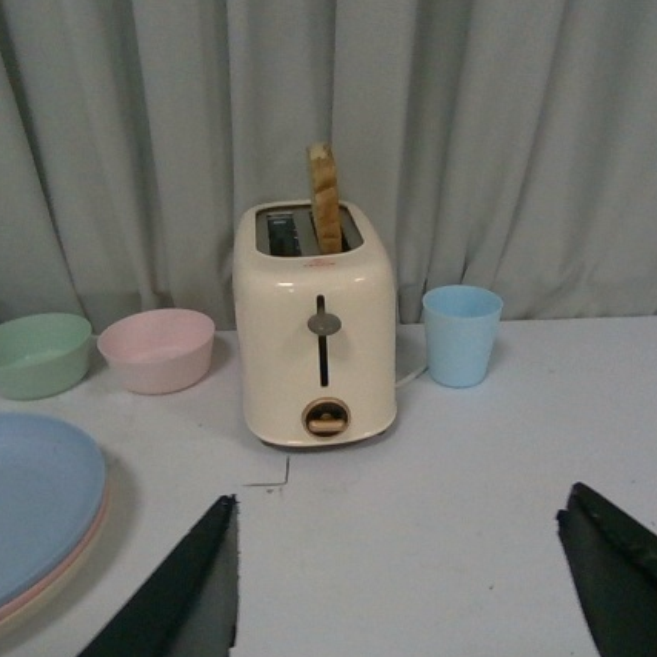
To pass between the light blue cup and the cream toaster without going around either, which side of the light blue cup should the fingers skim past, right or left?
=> left
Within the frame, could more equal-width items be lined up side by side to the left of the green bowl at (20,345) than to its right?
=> no
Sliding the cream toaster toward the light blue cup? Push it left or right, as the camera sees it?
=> right
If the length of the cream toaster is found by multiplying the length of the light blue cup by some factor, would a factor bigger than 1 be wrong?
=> no
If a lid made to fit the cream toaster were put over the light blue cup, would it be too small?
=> no
